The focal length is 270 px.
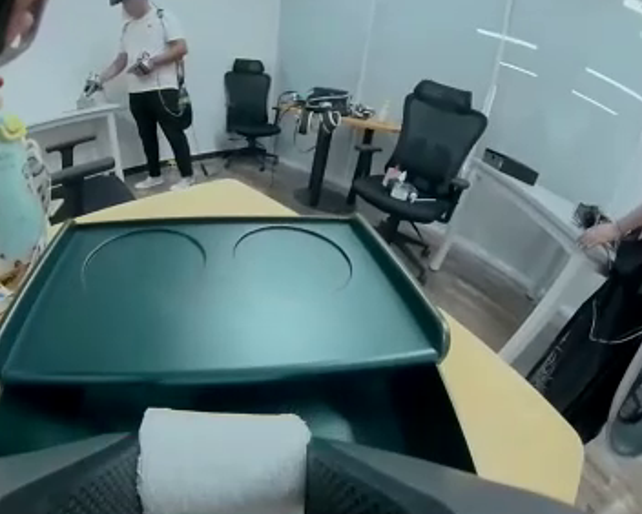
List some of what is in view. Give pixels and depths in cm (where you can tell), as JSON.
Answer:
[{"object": "lid", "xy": [223, 290], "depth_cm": 14.2}, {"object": "small white rolled towel", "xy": [223, 467]}]

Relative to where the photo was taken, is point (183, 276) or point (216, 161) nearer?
point (183, 276)

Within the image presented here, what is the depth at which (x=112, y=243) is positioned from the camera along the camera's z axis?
149 mm

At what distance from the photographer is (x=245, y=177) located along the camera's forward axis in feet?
8.31

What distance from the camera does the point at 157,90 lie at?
156.6 cm

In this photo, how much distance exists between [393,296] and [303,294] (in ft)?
0.18

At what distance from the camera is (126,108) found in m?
1.95

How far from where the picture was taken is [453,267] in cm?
197.3

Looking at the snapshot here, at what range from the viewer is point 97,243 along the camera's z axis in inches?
5.69

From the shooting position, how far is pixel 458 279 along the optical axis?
185.3 centimetres

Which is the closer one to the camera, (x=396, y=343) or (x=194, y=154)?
(x=396, y=343)

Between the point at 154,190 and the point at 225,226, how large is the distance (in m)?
2.24

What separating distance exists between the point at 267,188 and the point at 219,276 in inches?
92.93

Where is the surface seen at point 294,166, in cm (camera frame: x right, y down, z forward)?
(-25.5, -98.2, 300.8)

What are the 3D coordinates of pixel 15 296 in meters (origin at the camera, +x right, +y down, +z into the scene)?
(-0.152, 0.014, 0.082)

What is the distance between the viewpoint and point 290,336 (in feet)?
0.43

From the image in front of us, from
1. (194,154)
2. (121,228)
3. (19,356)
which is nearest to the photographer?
(19,356)

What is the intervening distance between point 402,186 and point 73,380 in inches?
63.39
